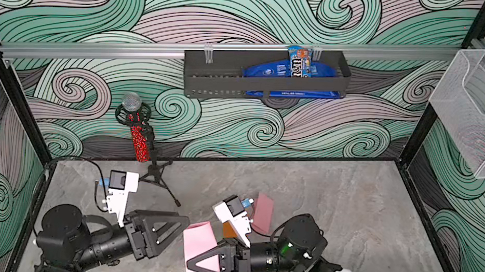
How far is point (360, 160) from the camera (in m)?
1.254
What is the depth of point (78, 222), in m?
0.537
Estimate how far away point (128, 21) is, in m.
0.934
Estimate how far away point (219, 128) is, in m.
1.191
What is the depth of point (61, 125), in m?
1.180
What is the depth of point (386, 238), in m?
1.048
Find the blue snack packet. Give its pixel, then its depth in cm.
(300, 65), 91.7 cm
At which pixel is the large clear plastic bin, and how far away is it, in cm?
(477, 108), 80.1 cm
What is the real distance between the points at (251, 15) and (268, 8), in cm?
4.4
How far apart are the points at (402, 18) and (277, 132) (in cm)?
44.9
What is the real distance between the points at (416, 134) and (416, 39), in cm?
32.2
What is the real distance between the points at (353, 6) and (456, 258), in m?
0.718
